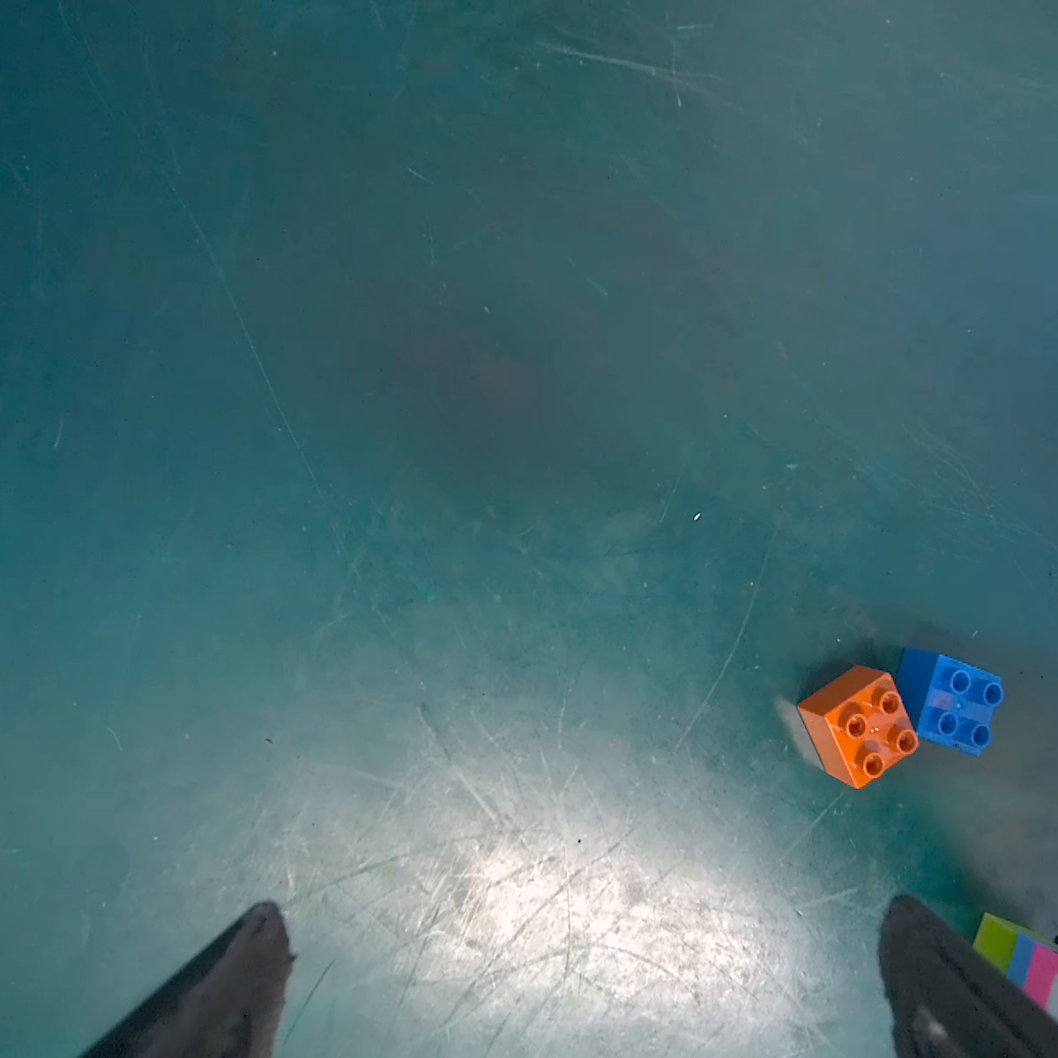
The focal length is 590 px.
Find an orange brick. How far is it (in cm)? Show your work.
Location: (854, 714)
Edge pixels: (815, 747), (903, 706)
Size in pixels = sqrt((903 - 815)**2 + (747 - 706)**2) = 97 px
Real size ~ 3.5 cm
Depth = focal length * real size / size in pixels = 590 * 3.5 / 97 = 21.3 cm
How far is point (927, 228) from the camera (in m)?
0.242
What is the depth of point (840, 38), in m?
0.232
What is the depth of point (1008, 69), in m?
0.246
